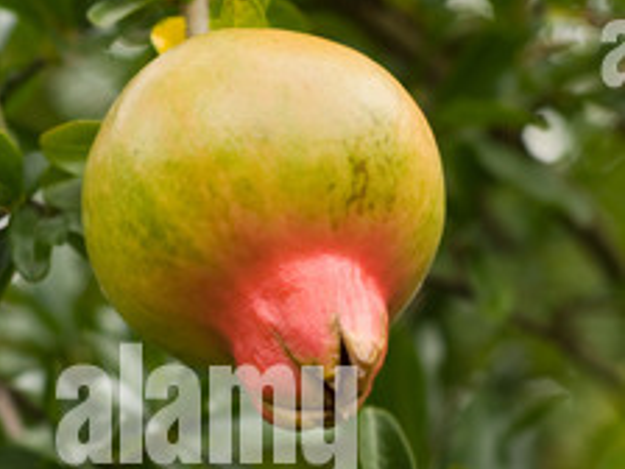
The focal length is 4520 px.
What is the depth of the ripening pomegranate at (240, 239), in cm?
77.1
